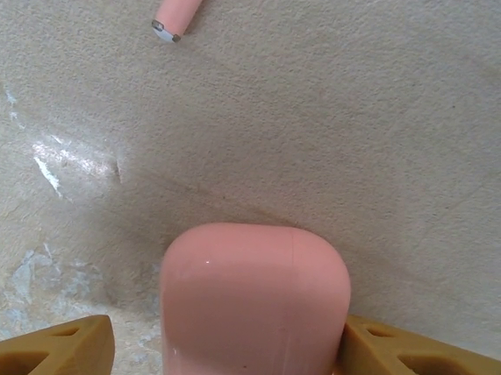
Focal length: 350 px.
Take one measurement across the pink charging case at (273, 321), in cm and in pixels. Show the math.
Physical size: about 4.2 cm
Edges: (161, 321), (344, 321)
Apparent size = 344 - 161 = 183 px
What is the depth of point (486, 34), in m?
0.066
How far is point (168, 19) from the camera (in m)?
0.065
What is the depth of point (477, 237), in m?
0.082
